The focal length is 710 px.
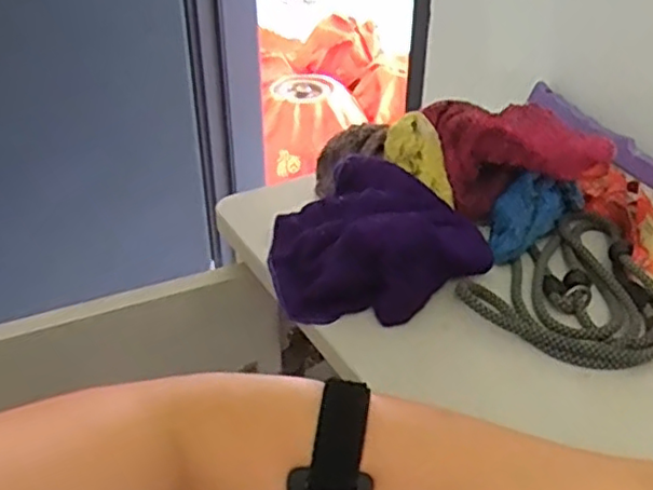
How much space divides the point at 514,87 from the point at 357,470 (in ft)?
1.79

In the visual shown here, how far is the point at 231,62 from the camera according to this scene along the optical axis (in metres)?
1.68

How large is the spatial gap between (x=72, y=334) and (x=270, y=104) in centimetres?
166.1

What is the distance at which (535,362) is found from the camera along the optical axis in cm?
42.8

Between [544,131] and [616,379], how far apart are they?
18.2 cm

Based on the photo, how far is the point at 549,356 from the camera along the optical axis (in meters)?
0.43

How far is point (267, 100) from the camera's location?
6.942 ft

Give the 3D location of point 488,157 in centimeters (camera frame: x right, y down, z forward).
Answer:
(11.9, -6.5, 51.4)

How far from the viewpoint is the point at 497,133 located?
495 millimetres

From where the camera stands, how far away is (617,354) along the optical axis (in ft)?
1.37

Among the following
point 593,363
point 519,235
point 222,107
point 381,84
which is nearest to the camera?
point 593,363

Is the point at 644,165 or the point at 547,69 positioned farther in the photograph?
the point at 547,69

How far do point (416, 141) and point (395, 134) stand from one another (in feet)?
0.06

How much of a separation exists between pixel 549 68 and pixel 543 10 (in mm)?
56

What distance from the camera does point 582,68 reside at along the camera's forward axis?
67.8 centimetres

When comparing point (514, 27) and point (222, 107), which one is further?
point (222, 107)

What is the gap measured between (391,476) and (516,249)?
0.807ft

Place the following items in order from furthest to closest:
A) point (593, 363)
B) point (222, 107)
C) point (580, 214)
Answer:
point (222, 107), point (580, 214), point (593, 363)

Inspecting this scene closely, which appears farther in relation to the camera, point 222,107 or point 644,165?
point 222,107

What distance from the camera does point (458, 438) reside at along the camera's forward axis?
0.976 feet

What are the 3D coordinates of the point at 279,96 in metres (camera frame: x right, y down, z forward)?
(-0.148, -0.465, 2.243)

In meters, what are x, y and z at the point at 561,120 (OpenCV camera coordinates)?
(0.169, -0.090, 0.500)

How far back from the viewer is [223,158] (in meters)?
1.91
